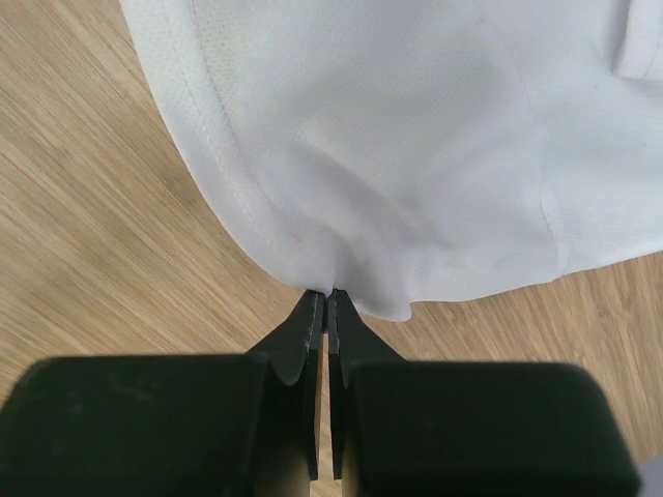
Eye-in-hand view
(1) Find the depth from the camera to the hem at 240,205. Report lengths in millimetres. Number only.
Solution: 137
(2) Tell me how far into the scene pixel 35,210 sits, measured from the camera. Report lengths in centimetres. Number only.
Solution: 13.7
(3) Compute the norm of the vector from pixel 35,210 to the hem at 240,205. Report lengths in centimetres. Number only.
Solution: 7.0
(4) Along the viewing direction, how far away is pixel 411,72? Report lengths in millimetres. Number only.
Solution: 122
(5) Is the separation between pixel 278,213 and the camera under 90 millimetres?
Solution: no
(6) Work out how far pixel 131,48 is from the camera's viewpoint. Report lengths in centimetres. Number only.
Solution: 11.5
